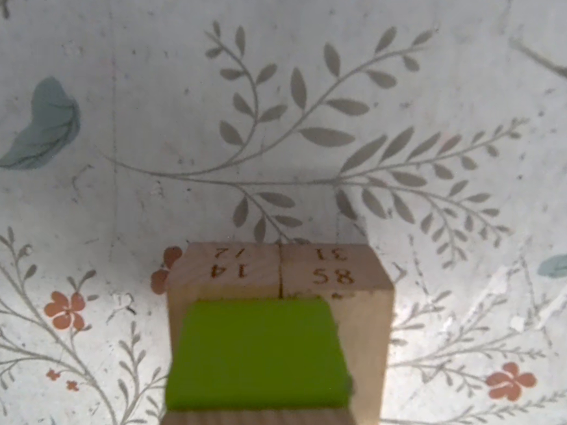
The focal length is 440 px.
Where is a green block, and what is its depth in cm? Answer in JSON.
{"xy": [252, 350], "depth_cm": 7.7}
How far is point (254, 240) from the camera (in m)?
0.120
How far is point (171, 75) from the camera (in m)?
0.105
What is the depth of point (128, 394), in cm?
13.9
